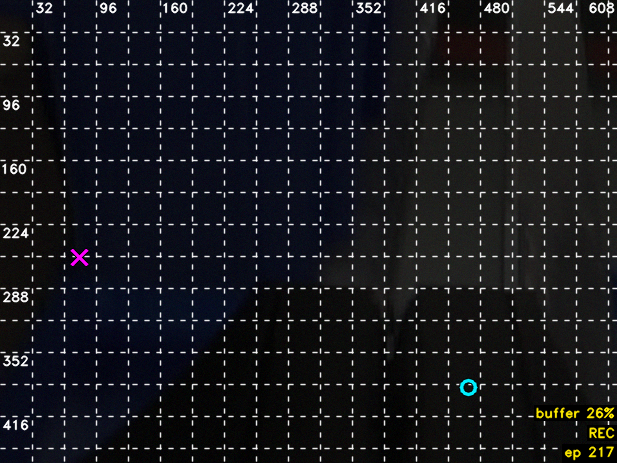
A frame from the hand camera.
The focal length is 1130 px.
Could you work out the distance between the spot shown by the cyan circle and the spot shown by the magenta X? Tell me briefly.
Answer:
The distance is about 14.4 in.
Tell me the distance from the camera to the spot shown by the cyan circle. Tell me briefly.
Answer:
I'd say 3.9 in.
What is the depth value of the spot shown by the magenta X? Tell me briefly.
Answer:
Roughly 17.7 in.
